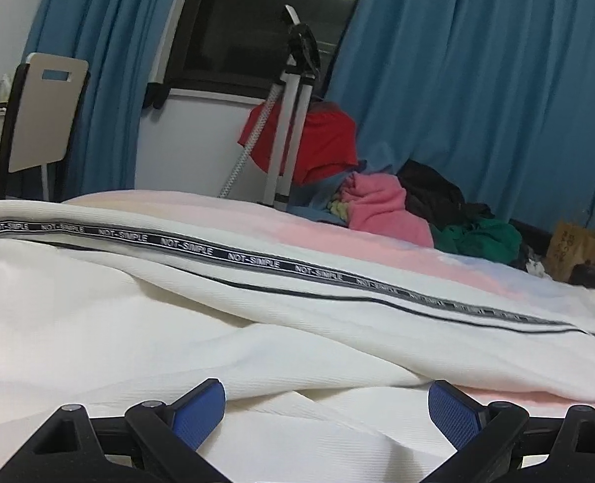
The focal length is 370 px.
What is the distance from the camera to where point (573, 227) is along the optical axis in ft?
4.13

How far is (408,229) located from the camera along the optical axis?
3.937 ft

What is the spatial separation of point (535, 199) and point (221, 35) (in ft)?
5.49

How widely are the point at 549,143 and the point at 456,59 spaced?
0.58 meters

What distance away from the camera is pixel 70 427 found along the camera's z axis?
7.6cm

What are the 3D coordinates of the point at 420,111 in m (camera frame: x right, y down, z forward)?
(0.503, -0.562, 1.445)

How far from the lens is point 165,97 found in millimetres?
1554

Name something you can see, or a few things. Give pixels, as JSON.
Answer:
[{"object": "white garment", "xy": [334, 328]}, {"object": "tripod", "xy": [292, 114]}]

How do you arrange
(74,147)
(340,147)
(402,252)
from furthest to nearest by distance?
(74,147) > (340,147) > (402,252)

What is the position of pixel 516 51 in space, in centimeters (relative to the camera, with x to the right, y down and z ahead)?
(93.8, -89.8, 129.2)

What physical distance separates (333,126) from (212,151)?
0.64 m

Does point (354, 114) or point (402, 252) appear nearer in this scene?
point (402, 252)

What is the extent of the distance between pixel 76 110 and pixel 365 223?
44.60 inches

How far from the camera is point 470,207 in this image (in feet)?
4.12

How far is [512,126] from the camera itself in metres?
1.42

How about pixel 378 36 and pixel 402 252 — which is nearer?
pixel 402 252

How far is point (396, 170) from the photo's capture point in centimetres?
149.8

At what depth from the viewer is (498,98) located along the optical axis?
4.579 feet
